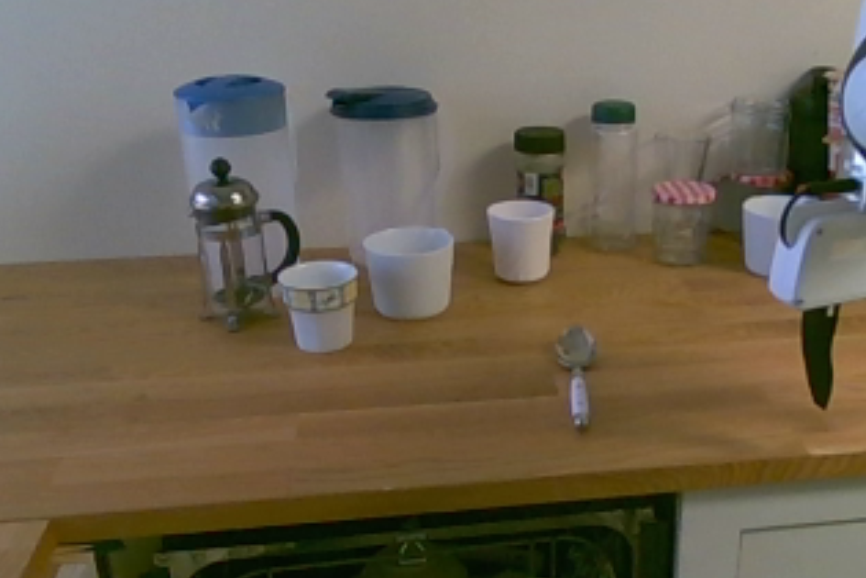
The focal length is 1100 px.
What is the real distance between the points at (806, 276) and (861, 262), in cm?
5.2
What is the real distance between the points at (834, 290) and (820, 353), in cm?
5.9
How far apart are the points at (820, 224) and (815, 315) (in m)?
0.081
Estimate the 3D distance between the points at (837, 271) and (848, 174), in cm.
7.3
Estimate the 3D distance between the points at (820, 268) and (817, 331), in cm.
6.3
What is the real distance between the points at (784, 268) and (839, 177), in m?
0.084
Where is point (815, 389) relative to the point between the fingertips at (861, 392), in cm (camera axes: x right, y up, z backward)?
-4.5, 0.3, 2.2
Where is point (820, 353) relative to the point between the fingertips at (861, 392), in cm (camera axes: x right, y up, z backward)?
-4.7, 3.2, 4.9
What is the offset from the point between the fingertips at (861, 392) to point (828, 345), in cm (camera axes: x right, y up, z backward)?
-4.2, 3.9, 5.2
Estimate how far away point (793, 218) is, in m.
0.830
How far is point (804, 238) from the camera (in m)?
0.825
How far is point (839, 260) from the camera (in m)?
0.847
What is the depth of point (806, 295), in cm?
84.6
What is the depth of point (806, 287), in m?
0.843
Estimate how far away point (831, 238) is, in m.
0.834
